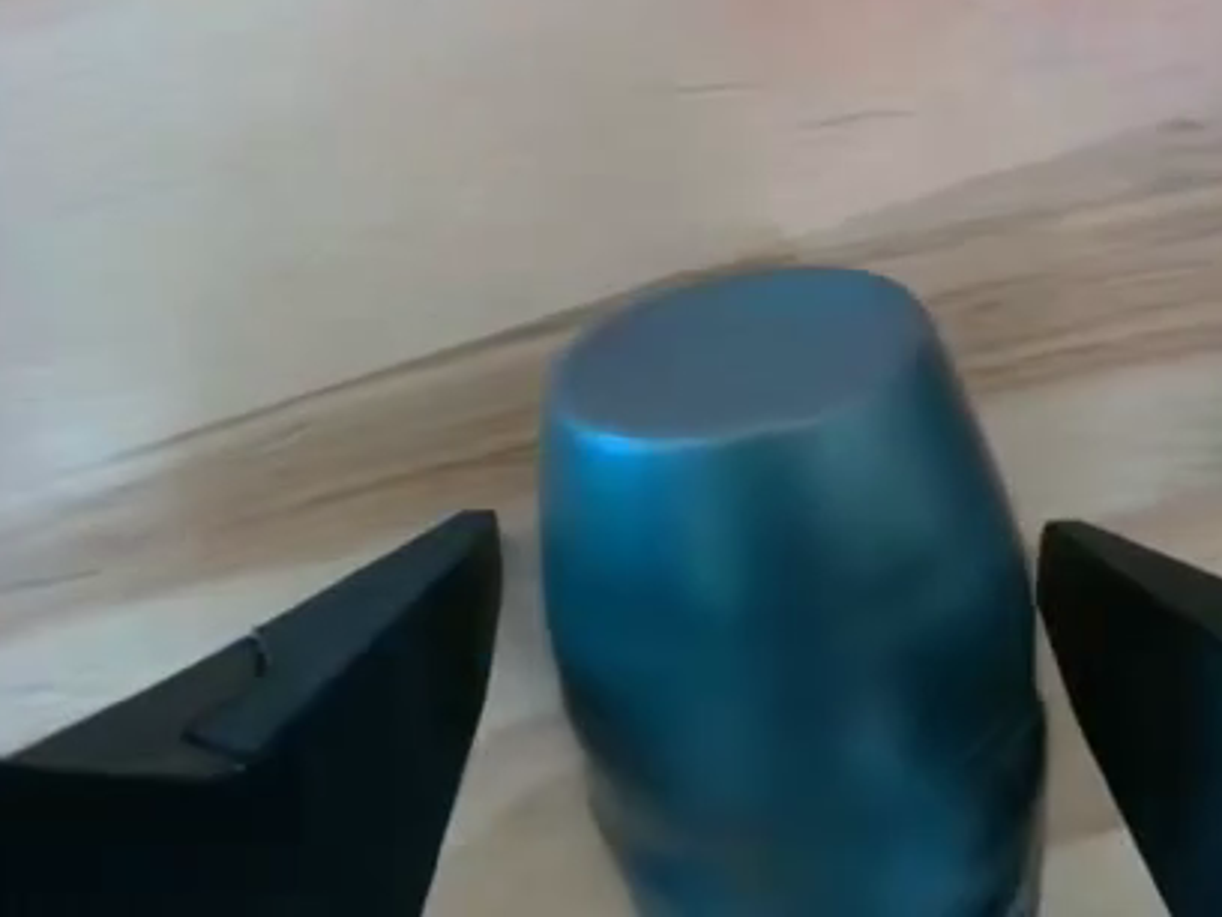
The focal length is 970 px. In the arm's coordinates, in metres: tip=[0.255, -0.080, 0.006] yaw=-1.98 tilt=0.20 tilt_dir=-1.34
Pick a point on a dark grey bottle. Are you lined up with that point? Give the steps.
Dark grey bottle: pixel (783, 588)
Going straight down, the gripper lands at: (774, 555)
Gap right in the picture ≈ -0.005 m
Gap up in the picture ≈ 0.006 m, ignoring height (the point only appears below the landing spot because of the viewpoint)
Picture right, in the arm's axes = (cos(yaw), sin(yaw)) = (cos(-1.98), sin(-1.98)) = (-0.398, -0.917)
Picture up, in the arm's axes = (-sin(yaw), cos(yaw)) = (0.917, -0.398)
Move = gap right · picture right + gap up · picture up = -0.005 · (-0.398, -0.917) + 0.006 · (0.917, -0.398) = (0.007, 0.002) m
Goal = tip + move = (0.255, -0.080) + (0.007, 0.002) = (0.262, -0.078) m
Distance to move = √(0.007² + 0.002²) = 0.007 m
Lined up (within 0.02 m)? 0.007 < 0.02, so yes
